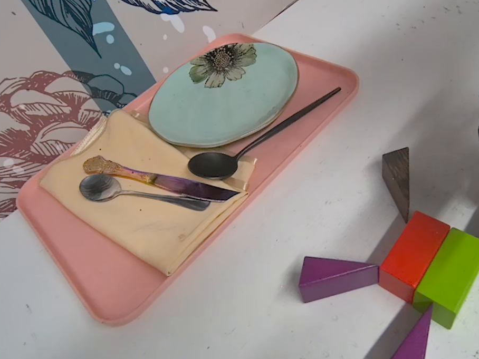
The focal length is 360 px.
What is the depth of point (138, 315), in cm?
32.0
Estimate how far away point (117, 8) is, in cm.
46.2
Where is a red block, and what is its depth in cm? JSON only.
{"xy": [402, 271], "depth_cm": 26.5}
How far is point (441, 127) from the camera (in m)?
0.379
